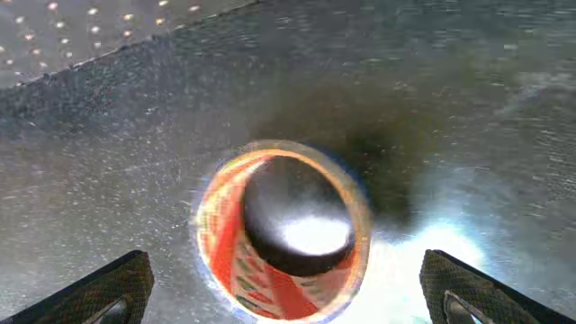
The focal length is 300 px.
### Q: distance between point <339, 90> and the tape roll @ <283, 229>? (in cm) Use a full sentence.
The straight-line distance between point <339, 90> and the tape roll @ <283, 229> is 9.3 cm.

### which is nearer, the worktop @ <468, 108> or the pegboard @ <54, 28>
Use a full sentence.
Between the worktop @ <468, 108> and the pegboard @ <54, 28>, the lens is nearest to the worktop.

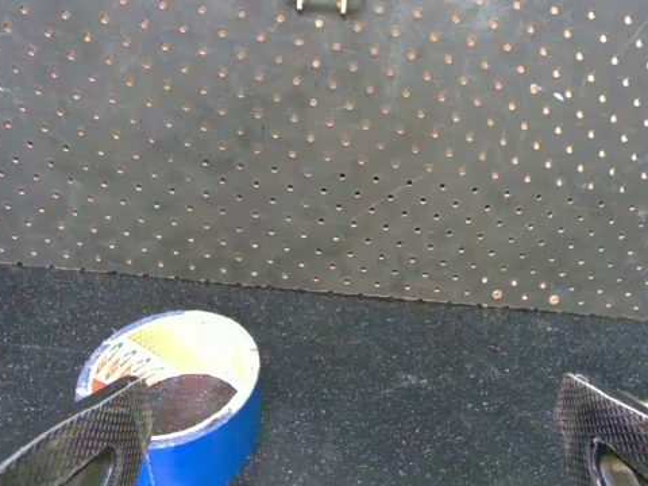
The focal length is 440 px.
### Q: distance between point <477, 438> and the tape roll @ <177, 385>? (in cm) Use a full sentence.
The straight-line distance between point <477, 438> and the tape roll @ <177, 385> is 19.1 cm.

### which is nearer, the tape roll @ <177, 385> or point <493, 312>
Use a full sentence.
Between the tape roll @ <177, 385> and point <493, 312>, the lens is nearest to the tape roll @ <177, 385>.

